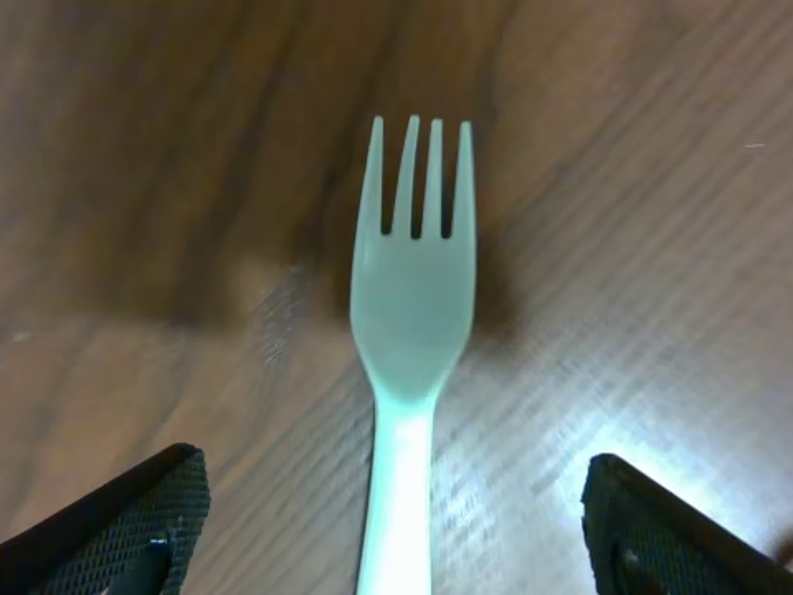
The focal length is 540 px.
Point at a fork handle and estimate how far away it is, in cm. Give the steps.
Location: (394, 561)
Endpoints: (370, 496), (428, 497)
Size in pixels = sqrt((428 - 370)**2 + (497 - 496)**2) = 58 px
True size ~ 1.4 cm
Distance = focal length * true size / size in pixels = 540 * 1.4 / 58 = 13.0 cm
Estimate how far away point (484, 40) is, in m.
0.104
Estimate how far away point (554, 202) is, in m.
0.111
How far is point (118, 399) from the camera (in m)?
0.128
